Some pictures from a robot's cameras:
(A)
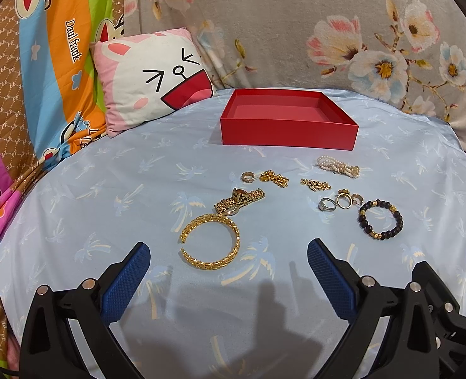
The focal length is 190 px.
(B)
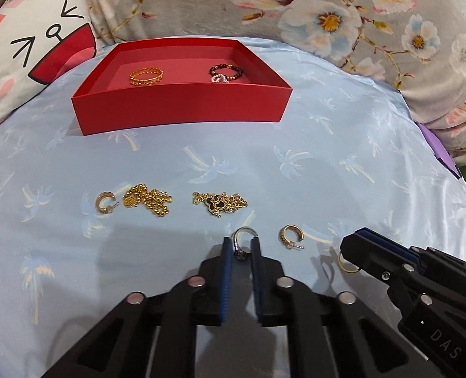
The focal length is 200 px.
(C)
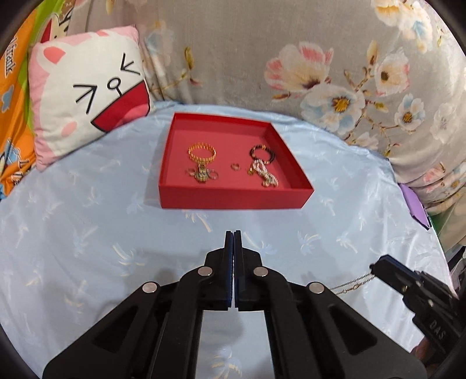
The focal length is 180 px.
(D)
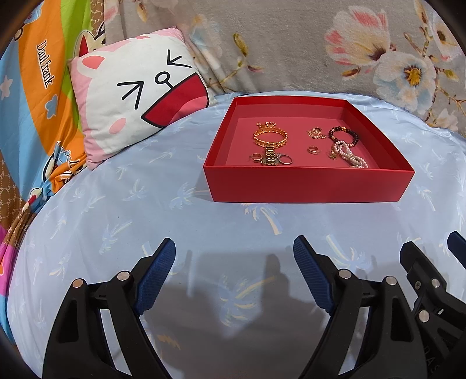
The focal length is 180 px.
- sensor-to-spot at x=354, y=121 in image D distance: 26.8 cm.
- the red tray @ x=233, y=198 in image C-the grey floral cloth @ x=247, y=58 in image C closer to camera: The red tray.
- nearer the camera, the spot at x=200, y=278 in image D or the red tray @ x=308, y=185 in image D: The spot at x=200, y=278 in image D.
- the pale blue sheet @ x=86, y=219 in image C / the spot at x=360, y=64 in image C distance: 71.5 cm.
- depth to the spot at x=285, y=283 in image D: 12.2 cm.
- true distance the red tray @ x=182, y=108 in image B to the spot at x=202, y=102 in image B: 2.2 cm.
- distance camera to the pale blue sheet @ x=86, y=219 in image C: 19.5 cm.
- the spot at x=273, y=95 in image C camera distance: 47.7 cm.
